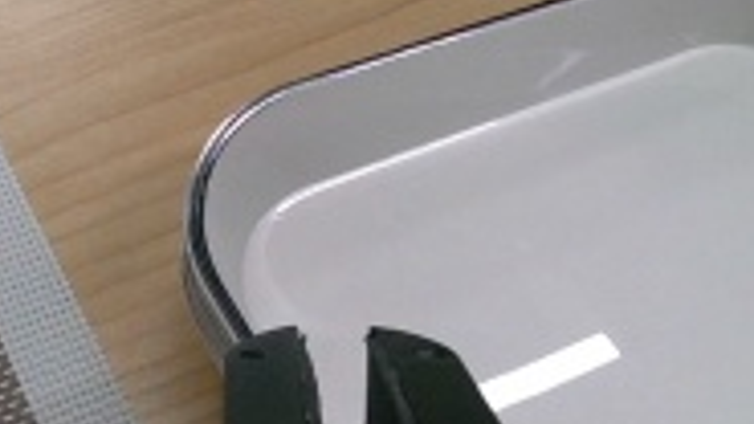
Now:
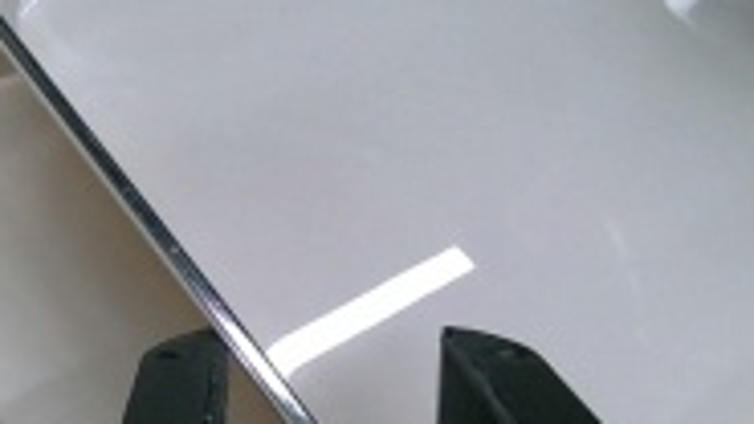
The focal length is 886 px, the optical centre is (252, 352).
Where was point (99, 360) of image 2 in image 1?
out of view
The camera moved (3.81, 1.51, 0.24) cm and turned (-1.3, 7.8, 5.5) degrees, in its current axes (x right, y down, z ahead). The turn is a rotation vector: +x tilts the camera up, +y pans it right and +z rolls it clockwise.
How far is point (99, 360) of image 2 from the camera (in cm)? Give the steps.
Match in image 1: out of view, so can't triangulate
Depth ≈ 12.6 cm
